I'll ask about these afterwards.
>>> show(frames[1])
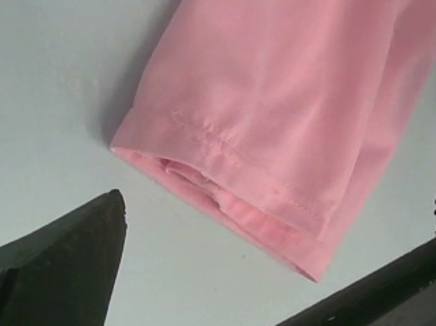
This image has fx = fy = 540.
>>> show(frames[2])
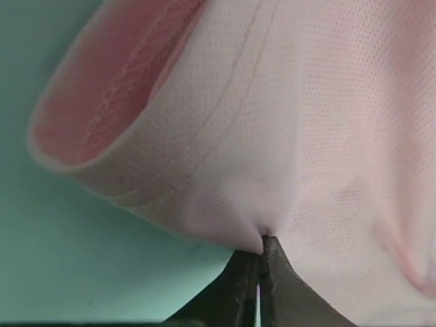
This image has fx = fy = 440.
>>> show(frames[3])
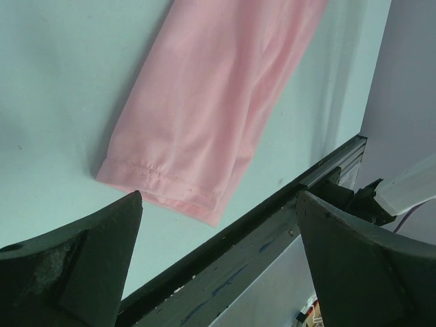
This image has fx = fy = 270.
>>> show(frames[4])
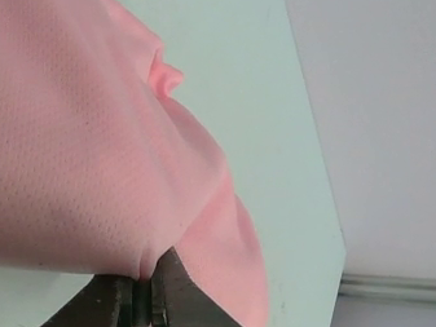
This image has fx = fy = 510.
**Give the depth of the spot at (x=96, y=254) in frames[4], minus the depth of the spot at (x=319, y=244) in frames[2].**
-0.070 m

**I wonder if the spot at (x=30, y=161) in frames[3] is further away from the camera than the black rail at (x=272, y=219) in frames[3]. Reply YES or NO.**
NO

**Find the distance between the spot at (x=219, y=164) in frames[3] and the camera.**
0.283 m

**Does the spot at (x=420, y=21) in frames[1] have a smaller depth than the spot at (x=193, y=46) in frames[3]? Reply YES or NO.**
NO

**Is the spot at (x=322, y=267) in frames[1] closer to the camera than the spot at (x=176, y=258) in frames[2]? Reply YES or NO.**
NO

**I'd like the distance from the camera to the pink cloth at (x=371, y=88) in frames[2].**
0.152 m

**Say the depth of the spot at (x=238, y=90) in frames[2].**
0.114 m

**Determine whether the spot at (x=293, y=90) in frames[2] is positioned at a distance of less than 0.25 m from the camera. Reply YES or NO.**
YES

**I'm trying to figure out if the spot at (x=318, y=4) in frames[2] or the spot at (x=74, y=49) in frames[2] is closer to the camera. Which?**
The spot at (x=74, y=49) in frames[2]

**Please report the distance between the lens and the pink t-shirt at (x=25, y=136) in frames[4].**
0.104 m

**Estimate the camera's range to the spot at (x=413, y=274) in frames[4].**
0.788 m

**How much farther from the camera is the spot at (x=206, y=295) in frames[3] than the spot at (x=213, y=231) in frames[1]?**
0.094 m

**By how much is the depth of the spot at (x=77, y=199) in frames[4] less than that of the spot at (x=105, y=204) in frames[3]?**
0.109 m

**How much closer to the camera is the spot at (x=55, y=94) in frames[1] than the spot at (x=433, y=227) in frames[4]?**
0.509 m

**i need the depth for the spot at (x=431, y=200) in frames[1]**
0.404 m

